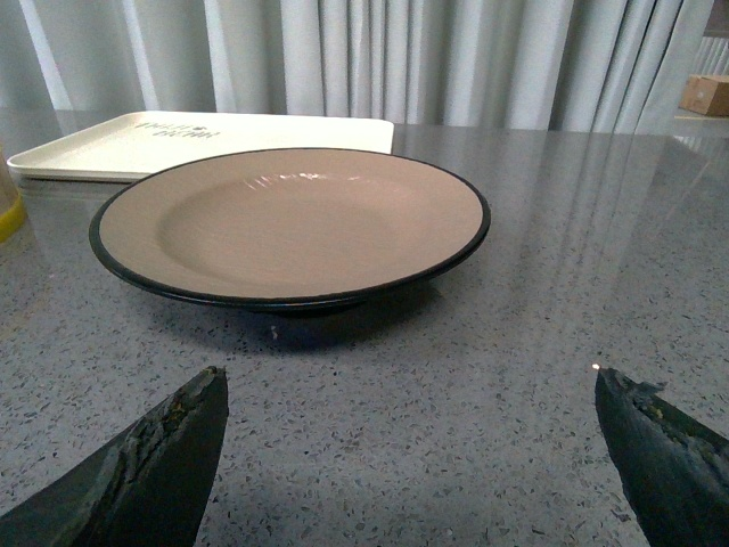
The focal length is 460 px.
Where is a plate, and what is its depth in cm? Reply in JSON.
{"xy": [289, 223], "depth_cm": 31.7}
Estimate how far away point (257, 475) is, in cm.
16.6
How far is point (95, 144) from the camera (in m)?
0.56
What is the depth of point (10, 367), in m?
0.22
